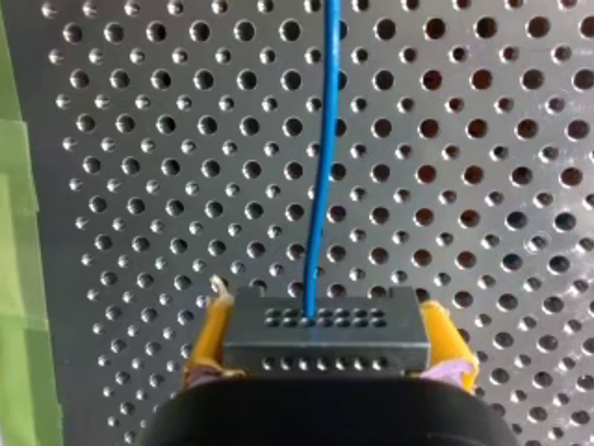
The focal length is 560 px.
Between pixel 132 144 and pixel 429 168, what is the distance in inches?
5.51

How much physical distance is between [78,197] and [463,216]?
18.9 cm

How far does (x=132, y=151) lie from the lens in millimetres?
272

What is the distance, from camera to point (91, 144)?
0.903 feet

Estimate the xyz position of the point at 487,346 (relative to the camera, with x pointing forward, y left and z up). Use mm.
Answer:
(268, -93, -60)

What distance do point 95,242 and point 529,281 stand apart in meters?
0.215

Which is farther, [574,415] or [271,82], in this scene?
[574,415]

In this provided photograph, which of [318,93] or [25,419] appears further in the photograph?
[25,419]

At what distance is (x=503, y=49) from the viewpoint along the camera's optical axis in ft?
0.747

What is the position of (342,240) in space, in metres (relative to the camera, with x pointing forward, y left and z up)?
(0.265, -0.022, -0.008)

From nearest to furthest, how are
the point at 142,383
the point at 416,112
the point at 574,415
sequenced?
the point at 416,112 → the point at 574,415 → the point at 142,383

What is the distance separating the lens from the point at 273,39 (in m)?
0.244

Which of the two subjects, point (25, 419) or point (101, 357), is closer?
point (101, 357)

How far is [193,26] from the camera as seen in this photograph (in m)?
0.249

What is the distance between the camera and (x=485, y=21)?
22.9cm

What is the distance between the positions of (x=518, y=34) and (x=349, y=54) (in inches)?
2.69

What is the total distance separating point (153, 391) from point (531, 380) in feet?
0.661

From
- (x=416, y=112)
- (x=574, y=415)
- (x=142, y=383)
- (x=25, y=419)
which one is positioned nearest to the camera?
(x=416, y=112)

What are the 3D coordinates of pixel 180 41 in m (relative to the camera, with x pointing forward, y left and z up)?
(0.251, 0.051, 0.080)

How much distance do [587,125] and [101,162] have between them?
0.221 metres

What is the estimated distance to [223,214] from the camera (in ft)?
0.895

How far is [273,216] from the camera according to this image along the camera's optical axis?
0.268m

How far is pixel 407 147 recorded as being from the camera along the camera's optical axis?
0.823 feet
